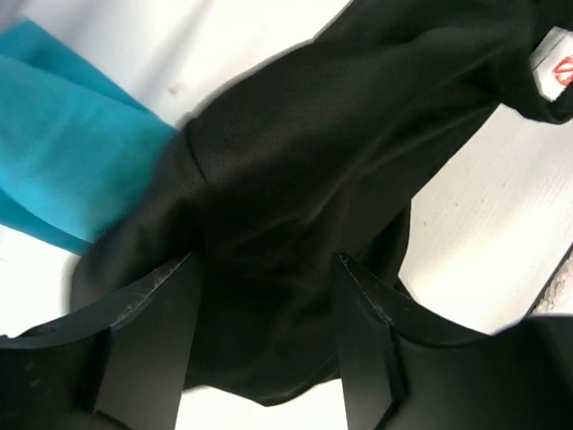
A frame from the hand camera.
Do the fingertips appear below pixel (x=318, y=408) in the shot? no
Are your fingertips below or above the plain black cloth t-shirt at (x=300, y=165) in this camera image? below
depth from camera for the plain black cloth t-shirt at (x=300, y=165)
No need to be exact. 139 mm
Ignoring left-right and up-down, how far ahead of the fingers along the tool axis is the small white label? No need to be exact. 101 mm
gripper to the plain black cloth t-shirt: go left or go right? right
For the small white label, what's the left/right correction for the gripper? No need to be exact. right: 144 mm
